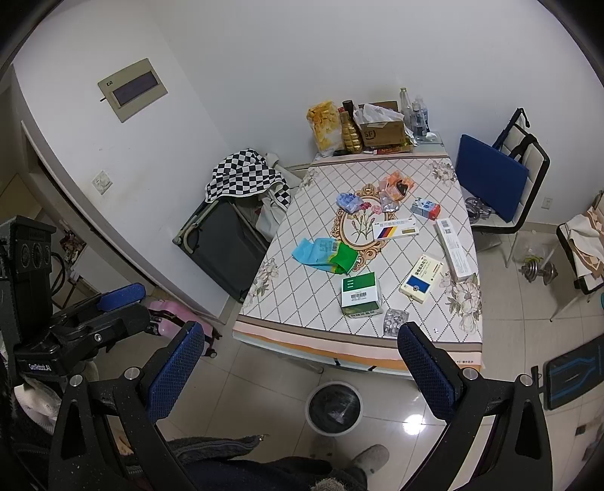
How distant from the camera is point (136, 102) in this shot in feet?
2.686

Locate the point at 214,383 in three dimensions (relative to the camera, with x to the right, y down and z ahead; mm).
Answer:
(-555, 832, 1296)

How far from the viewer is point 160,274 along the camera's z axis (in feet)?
3.803

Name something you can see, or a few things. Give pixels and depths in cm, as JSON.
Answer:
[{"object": "blister pack", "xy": [395, 321], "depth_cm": 50.5}]

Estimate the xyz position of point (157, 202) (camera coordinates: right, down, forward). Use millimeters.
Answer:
(-773, -297, 1084)

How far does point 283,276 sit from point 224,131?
1.200 m

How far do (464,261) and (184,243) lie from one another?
1265mm

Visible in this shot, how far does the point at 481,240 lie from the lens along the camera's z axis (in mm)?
1210

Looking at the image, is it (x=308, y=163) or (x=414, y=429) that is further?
(x=308, y=163)

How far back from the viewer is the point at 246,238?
1483mm

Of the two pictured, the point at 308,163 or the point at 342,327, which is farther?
the point at 308,163

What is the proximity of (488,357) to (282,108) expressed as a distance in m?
1.764

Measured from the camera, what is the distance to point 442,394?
65mm

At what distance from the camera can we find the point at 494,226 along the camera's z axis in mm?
835

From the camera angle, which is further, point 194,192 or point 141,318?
point 194,192

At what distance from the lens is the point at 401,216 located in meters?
0.700

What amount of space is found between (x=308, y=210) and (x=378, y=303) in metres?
0.504

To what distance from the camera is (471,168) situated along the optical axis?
0.915 meters
